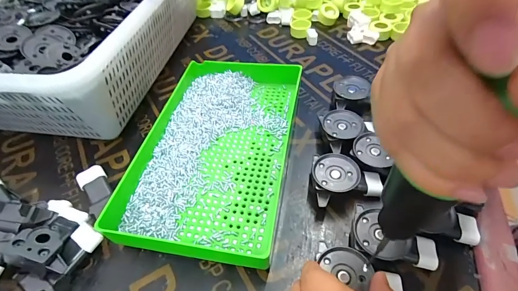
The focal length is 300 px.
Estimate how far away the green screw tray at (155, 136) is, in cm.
32.4
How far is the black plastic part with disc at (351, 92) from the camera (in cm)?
35.9
